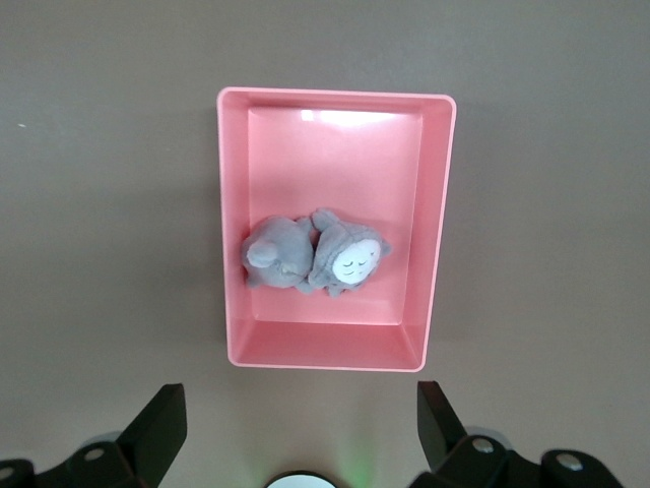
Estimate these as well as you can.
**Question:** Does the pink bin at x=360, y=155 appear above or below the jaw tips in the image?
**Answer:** In the image, the pink bin at x=360, y=155 is above the jaw tips.

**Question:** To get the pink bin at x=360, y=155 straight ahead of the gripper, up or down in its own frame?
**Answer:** In the gripper's frame, pointing straight at the pink bin at x=360, y=155 requires the gripper to move up.

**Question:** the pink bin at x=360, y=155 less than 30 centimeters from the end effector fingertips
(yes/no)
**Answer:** no

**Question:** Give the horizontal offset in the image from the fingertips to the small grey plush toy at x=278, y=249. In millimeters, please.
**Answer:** Compared with the fingertips, the small grey plush toy at x=278, y=249 sits off to the side by 44 millimeters left.

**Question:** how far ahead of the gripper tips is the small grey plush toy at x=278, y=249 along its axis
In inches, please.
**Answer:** Ignoring sideways offset, the small grey plush toy at x=278, y=249 is ahead of the fingertips along the gripper's axis by 12.2 inches.

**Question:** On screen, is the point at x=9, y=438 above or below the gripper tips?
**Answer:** The point at x=9, y=438 appears below the gripper tips in the picture.

